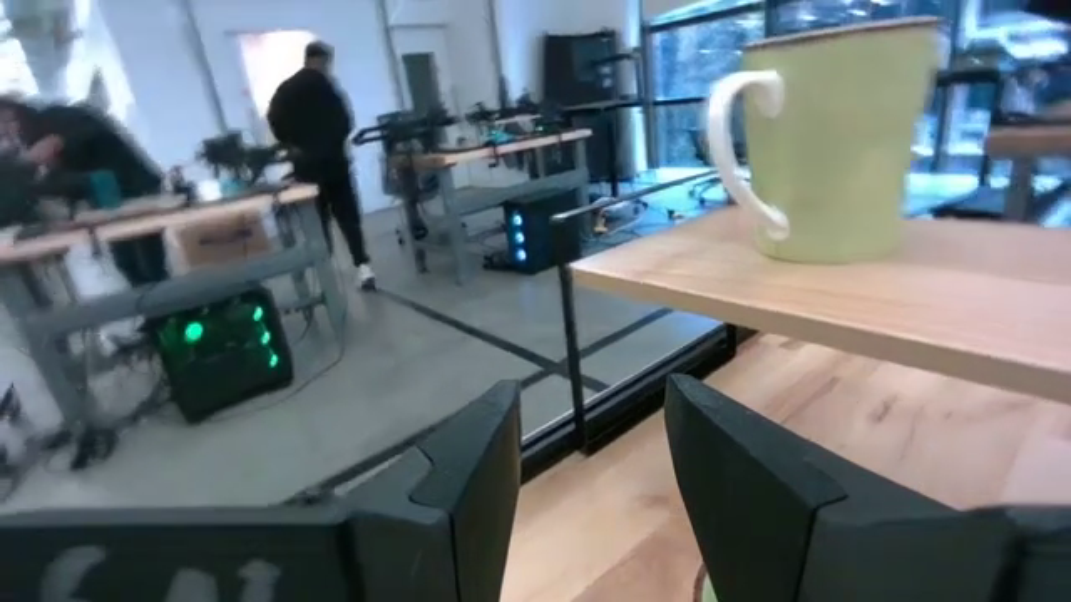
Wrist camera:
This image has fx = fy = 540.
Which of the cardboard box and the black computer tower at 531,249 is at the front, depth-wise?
The cardboard box

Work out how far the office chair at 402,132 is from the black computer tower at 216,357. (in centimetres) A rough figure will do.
Roughly 185 cm

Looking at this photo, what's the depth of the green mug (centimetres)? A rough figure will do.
Roughly 27 cm

